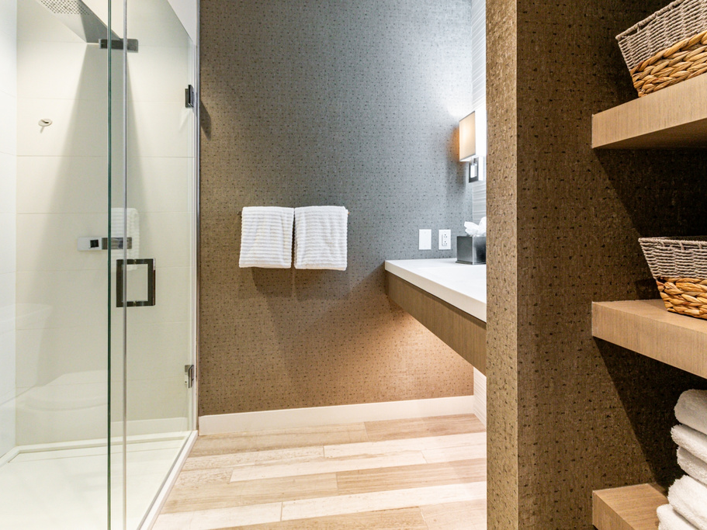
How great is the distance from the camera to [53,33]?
95cm

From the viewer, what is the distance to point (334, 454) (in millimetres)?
1819

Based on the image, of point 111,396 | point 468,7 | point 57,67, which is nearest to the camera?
point 57,67

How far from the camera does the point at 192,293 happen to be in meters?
1.94

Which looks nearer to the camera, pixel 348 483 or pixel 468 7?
pixel 348 483

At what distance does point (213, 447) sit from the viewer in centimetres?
190

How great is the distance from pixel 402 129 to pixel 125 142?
1317 millimetres

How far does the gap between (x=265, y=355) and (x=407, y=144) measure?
51.3 inches

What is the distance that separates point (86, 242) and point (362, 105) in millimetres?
1455

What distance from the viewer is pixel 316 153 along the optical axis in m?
2.04

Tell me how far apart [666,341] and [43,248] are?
1199 millimetres

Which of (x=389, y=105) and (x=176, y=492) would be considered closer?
(x=176, y=492)

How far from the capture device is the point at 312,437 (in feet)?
6.48

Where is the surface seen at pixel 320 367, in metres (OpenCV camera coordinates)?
(-0.17, 0.53, 2.10)

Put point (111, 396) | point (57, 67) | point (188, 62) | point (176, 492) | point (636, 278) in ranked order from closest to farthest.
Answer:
point (636, 278)
point (57, 67)
point (111, 396)
point (176, 492)
point (188, 62)

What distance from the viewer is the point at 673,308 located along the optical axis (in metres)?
0.57

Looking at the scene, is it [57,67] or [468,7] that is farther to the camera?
[468,7]

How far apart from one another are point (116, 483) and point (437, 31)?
240cm

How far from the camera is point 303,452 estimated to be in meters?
1.85

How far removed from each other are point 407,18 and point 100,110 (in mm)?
1634

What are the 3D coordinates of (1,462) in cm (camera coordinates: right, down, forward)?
(-73, 41, 85)

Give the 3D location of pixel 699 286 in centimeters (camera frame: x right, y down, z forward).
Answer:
(44, 3, 51)

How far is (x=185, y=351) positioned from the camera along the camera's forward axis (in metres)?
1.87
